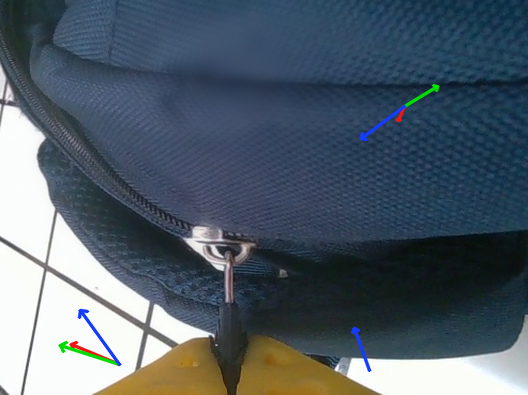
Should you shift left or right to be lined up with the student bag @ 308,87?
right

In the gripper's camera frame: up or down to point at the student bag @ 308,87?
up

